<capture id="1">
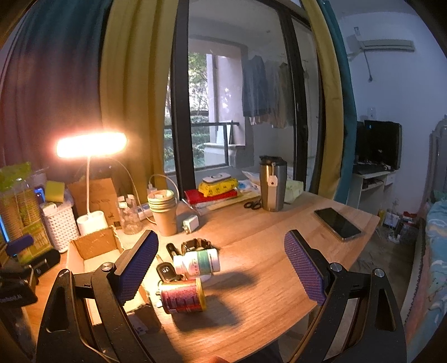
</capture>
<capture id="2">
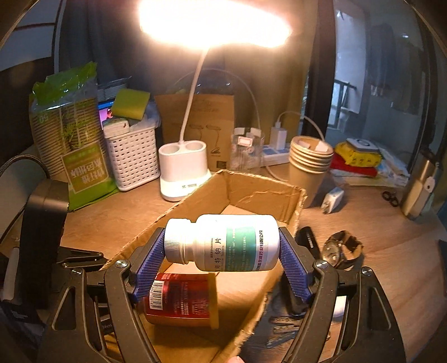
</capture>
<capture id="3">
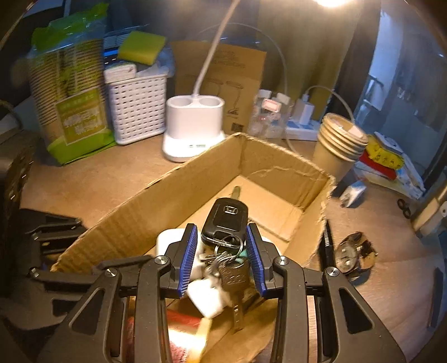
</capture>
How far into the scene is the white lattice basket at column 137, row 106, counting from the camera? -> 9.2 in
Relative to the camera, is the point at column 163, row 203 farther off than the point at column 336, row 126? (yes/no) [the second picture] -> No
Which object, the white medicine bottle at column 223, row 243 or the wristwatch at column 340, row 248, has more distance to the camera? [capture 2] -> The wristwatch
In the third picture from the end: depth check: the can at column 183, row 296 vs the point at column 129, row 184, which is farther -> The point at column 129, row 184
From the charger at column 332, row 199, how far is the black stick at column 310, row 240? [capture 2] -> 4.0 in
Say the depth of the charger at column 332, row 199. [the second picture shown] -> 10.1 in
